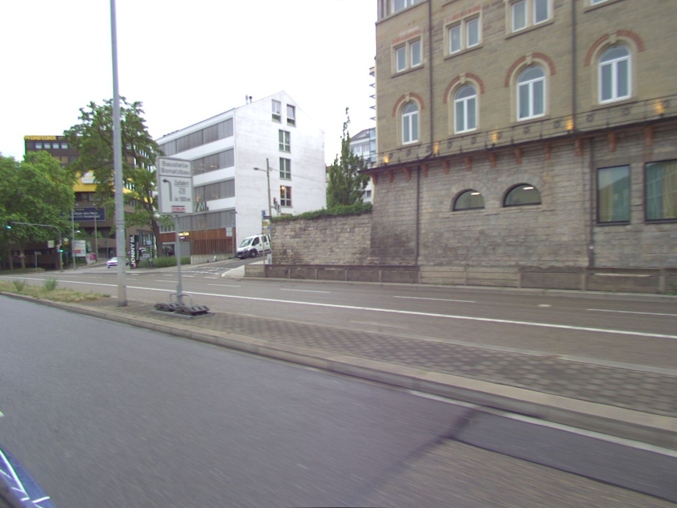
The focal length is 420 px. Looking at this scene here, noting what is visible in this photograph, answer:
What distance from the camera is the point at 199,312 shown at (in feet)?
30.1

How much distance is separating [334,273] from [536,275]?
9.84 meters

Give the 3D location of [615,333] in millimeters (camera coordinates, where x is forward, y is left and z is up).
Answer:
(6909, -4559, -1271)

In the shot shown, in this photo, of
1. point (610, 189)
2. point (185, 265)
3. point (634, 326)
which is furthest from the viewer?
point (185, 265)

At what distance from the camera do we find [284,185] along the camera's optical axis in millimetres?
51692

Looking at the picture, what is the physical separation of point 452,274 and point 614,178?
747cm

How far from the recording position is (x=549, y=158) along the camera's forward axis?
18.3 meters

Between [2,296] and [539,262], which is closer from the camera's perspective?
[2,296]

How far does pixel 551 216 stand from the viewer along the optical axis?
1815cm

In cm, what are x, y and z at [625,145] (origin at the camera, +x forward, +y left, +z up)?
(1658, -1135, 416)

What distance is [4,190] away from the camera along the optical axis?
63314mm

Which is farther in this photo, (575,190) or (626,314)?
(575,190)

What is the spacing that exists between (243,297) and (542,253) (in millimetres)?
12910

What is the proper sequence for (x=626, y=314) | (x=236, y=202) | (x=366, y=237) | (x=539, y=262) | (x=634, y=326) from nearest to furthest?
(x=634, y=326), (x=626, y=314), (x=539, y=262), (x=366, y=237), (x=236, y=202)

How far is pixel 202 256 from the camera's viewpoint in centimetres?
4345

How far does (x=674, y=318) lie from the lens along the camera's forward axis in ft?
28.1

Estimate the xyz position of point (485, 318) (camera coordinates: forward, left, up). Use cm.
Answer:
(885, -308, -133)

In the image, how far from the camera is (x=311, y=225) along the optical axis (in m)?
28.4

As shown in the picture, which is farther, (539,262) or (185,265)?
(185,265)

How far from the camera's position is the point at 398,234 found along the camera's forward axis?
77.1ft

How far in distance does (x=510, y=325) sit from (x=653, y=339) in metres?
2.19

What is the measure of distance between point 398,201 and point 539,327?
642 inches

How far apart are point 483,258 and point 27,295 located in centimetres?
1889
